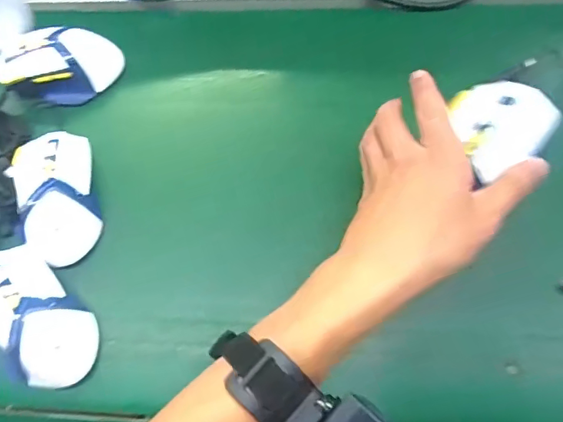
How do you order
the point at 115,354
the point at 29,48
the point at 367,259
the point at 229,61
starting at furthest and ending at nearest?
the point at 229,61
the point at 29,48
the point at 115,354
the point at 367,259

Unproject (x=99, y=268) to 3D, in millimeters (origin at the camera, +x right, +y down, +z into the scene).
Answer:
(-155, 48, 370)

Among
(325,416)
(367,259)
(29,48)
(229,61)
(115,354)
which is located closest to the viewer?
(325,416)

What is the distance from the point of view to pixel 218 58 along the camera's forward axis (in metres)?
0.540

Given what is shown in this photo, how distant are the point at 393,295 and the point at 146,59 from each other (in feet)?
1.310

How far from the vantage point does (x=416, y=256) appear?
0.287 m

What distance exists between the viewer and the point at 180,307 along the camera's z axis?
0.372 metres

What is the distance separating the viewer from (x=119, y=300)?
1.200ft

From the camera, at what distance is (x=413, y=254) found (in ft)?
0.947

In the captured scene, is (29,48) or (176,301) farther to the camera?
(29,48)

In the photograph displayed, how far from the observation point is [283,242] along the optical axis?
39.8 centimetres

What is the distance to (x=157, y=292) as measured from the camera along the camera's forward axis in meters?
0.376

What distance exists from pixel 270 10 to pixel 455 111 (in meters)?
0.242

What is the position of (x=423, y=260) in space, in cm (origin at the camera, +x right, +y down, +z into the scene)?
(7.9, 2.9, 28.6)

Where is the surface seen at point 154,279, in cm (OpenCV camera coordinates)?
(-11.0, 5.9, 38.0)

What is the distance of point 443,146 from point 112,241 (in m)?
0.266

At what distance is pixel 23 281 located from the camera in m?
0.325

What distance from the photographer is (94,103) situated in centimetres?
44.8

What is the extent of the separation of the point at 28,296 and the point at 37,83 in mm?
219

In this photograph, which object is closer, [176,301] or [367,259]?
[367,259]

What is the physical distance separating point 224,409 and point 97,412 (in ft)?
0.383

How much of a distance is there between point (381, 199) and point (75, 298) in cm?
24.5
